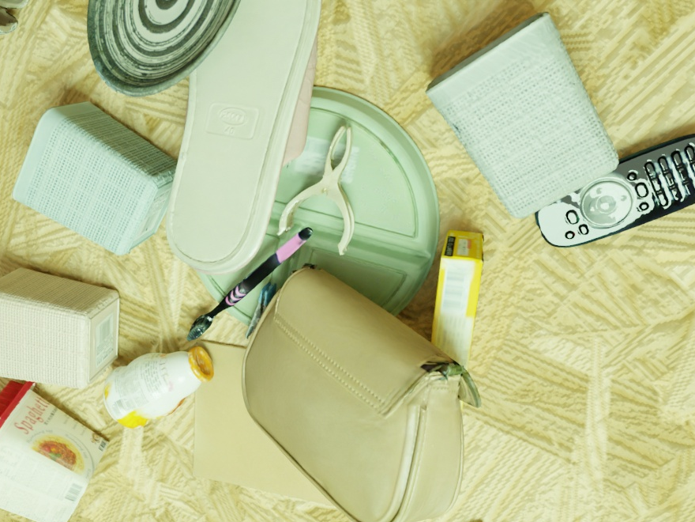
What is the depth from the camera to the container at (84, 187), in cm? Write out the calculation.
Edge pixels: (31, 140), (165, 213)
Real span across the line of sight ≈ 13.4 cm
Apparent span = √((165 − 31)² + (213 − 140)²) = 153 px
Focal length ≈ 720 px
Distance = focal length × real span ÷ apparent span = 720 × 13.4 ÷ 153 = 63.1 cm
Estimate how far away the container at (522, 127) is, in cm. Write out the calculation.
Edge pixels: (485, 46), (566, 195)
Real span across the line of sight ≈ 12.1 cm
Apparent span = √((566 − 485)² + (195 − 46)²) = 170 px
Distance = focal length × real span ÷ apparent span = 720 × 12.1 ÷ 170 = 51.2 cm
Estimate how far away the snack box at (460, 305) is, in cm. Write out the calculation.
Edge pixels: (471, 231), (454, 361)
Real span across the line of sight ≈ 10.4 cm
Apparent span = √((471 − 454)² + (361 − 231)²) = 131 px
Distance = focal length × real span ÷ apparent span = 720 × 10.4 ÷ 131 = 57.2 cm
